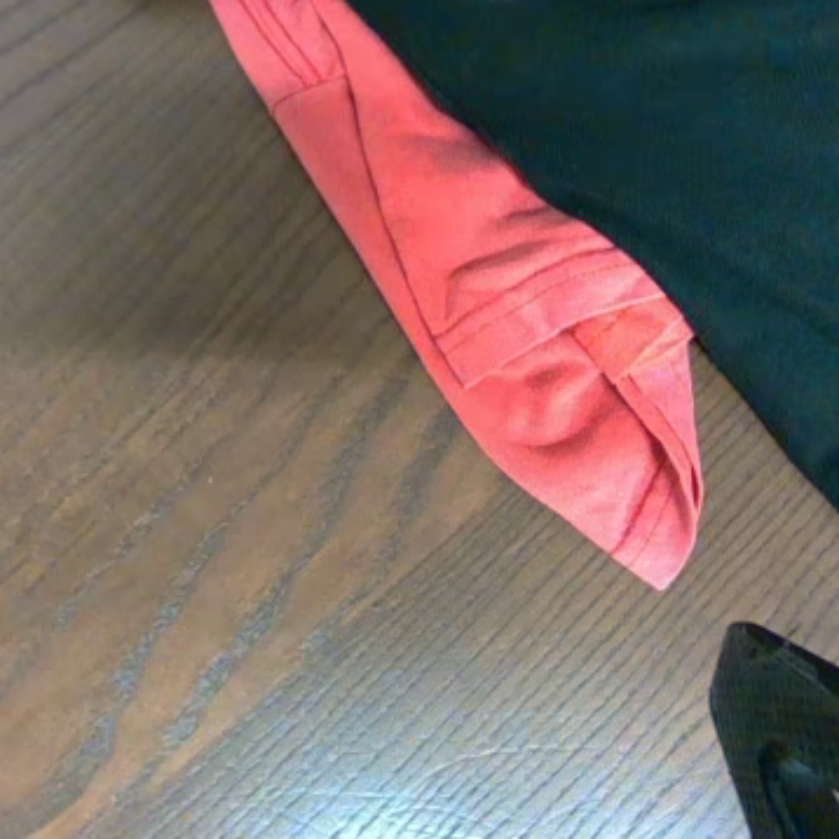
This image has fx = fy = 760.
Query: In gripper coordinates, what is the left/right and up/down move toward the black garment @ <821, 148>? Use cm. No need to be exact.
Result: 15 cm right, 5 cm up.
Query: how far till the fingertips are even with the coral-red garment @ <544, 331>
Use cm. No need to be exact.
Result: 13 cm.
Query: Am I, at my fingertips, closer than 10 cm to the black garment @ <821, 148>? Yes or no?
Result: No.
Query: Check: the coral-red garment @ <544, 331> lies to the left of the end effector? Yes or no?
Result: No.
